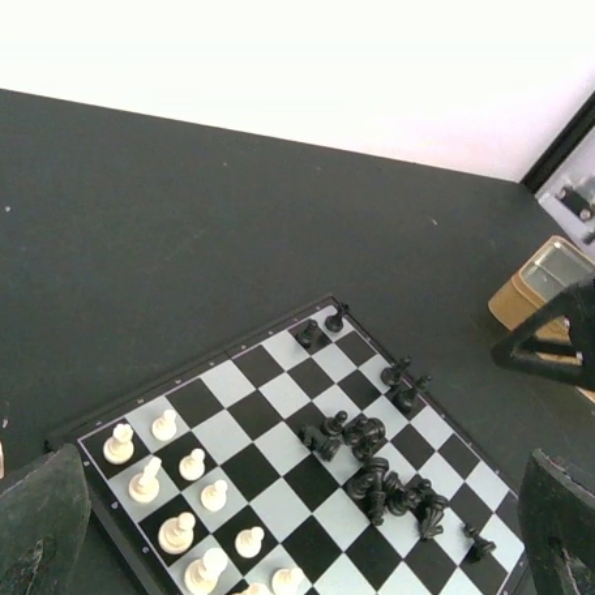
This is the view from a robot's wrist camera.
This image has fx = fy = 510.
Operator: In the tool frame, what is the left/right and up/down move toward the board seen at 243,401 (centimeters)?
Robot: 4.8 centimeters left; 15.7 centimeters down
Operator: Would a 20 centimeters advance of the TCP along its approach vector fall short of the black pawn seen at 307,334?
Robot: yes
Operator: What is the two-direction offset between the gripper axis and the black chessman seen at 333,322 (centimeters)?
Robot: 2.2 centimeters right; 14.2 centimeters down
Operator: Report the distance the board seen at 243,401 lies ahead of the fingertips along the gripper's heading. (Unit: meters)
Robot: 0.241 meters
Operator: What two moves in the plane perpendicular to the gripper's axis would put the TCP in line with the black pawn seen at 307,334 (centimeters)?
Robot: 0.1 centimeters left; 14.1 centimeters down
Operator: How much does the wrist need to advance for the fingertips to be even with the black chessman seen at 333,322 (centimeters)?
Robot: 34.0 centimeters
